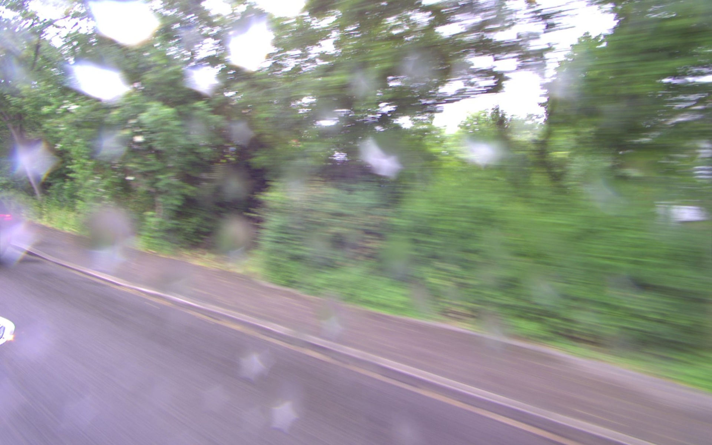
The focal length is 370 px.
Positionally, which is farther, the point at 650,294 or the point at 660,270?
the point at 650,294

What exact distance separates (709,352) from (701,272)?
1034mm

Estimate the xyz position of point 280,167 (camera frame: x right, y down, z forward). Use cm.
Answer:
(-211, -171, 997)

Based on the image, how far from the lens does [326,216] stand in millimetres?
6834

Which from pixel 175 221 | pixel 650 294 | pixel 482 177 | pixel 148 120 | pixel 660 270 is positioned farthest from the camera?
pixel 175 221

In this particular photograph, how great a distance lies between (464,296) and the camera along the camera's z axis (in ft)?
19.0

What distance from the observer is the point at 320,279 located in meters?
6.99

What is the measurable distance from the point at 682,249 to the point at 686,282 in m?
0.38

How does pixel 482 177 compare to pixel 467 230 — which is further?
pixel 482 177

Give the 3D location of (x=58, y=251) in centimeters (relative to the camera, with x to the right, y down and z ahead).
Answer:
(-721, 43, 882)

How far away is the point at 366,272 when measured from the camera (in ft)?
22.6

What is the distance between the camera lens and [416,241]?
6.24 metres

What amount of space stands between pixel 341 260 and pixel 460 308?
2312 millimetres

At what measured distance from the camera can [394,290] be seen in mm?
6498

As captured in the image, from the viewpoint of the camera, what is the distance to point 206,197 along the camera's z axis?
13.3 meters

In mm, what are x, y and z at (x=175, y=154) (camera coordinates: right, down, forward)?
(-5048, -2085, 10132)

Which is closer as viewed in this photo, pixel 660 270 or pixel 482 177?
pixel 660 270

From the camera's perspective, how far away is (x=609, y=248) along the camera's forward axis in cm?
475

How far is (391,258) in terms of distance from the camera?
6670 mm

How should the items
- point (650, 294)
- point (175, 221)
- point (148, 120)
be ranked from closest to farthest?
point (650, 294)
point (148, 120)
point (175, 221)

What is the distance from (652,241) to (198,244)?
11.7m

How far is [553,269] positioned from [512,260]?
0.55 meters

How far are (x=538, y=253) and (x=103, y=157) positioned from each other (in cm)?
1245
